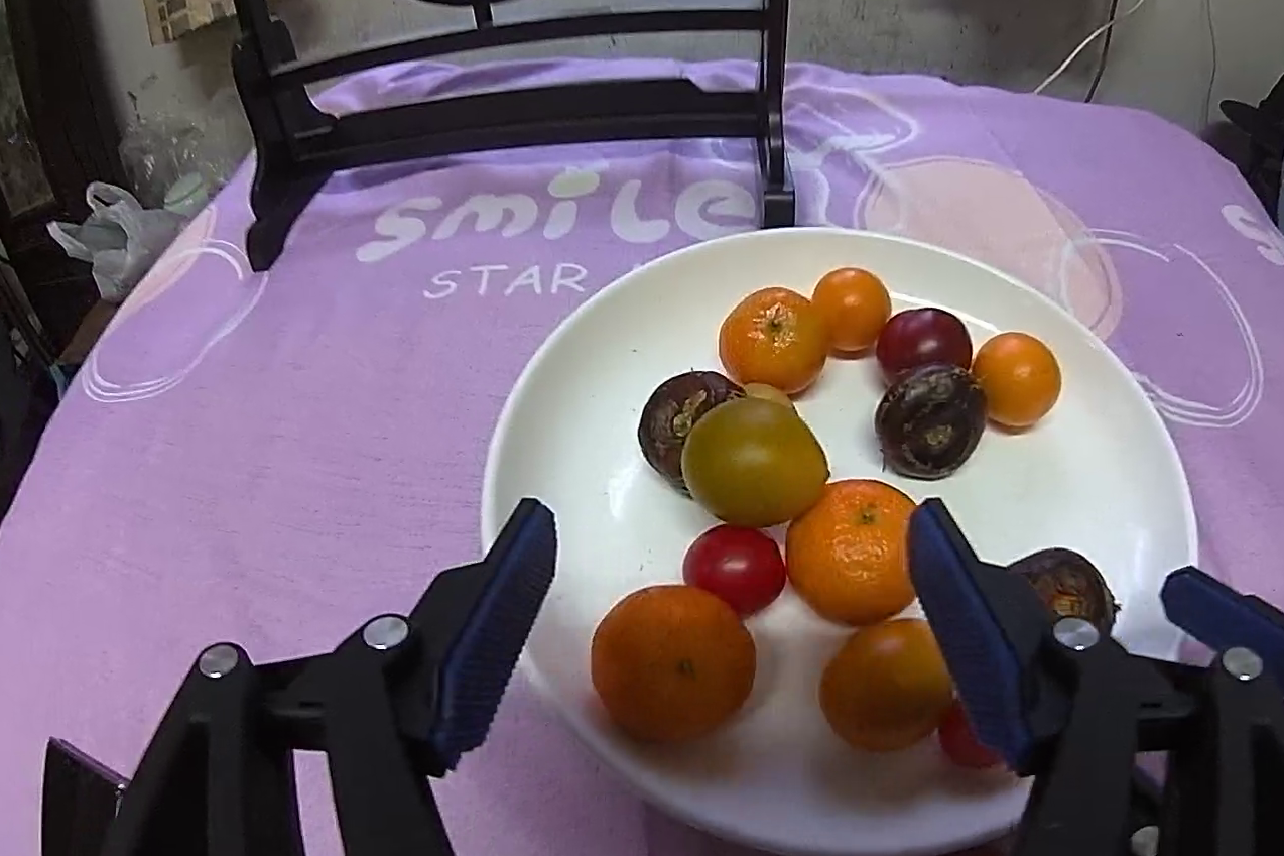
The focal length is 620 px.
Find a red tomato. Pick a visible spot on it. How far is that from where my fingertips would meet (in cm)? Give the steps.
Where the fingertips would meet: pixel (727, 516), depth ≈ 13.1 cm
Red tomato: pixel (730, 562), depth ≈ 17.3 cm
Forward = object depth − fingertip depth = 17.3 − 13.1 = 4.2 cm
Right of the fingertips ≈ 0.1 cm
Down from the fingertips ≈ 2.5 cm
Total distance = √(forward² + right² + down²) = √(4.2² + 0.1² + 2.5²) = 4.9 cm
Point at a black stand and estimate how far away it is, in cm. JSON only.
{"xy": [304, 143], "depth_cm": 34.7}
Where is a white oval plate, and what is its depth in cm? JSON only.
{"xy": [1094, 480], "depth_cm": 21.8}
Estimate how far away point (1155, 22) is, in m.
0.806
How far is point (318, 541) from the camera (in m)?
0.199
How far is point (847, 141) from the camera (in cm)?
39.9
